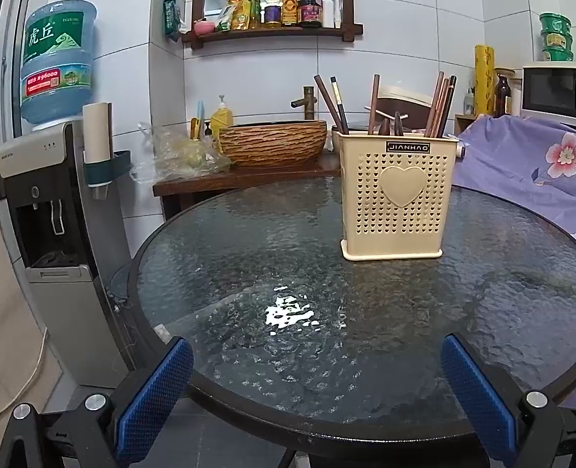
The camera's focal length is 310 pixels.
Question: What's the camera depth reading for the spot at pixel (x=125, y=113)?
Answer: ~88.0 cm.

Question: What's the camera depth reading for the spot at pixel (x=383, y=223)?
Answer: ~36.2 cm.

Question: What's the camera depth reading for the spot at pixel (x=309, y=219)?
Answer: ~54.0 cm.

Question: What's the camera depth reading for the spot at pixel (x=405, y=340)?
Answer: ~24.0 cm.

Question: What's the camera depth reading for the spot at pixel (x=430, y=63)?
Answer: ~120.4 cm.

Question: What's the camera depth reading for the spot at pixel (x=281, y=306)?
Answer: ~30.5 cm.

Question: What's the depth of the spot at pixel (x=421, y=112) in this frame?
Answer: ~106.8 cm.

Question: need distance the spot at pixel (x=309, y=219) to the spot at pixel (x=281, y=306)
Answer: ~25.9 cm.

